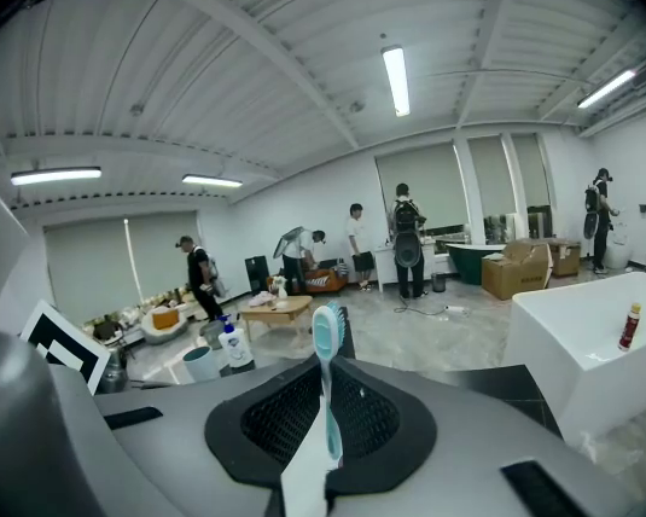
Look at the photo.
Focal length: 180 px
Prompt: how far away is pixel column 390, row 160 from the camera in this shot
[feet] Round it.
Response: about 10 ft

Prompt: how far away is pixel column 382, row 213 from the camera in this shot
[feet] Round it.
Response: about 11 ft

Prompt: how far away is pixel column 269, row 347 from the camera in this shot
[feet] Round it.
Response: about 6 ft

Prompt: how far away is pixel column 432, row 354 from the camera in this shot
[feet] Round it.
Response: about 4 ft

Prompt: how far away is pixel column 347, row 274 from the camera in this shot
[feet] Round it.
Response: about 12 ft

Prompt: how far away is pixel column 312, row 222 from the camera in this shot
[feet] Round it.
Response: about 13 ft

